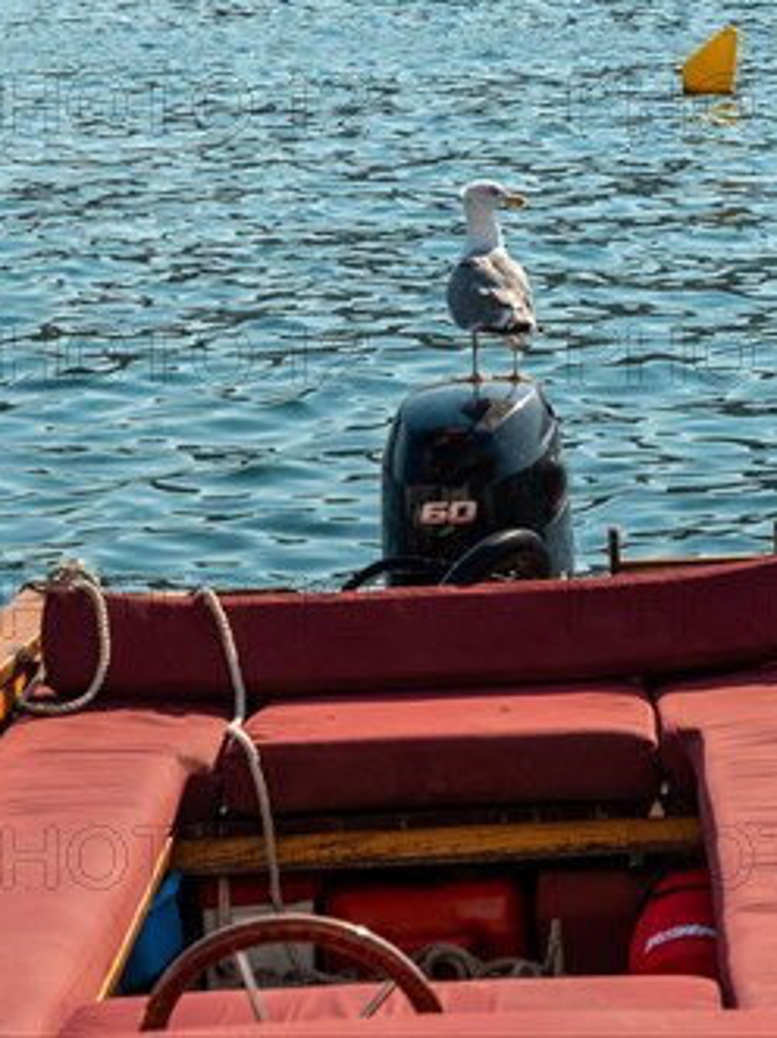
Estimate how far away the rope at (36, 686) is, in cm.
783.2
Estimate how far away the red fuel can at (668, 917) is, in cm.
690.0
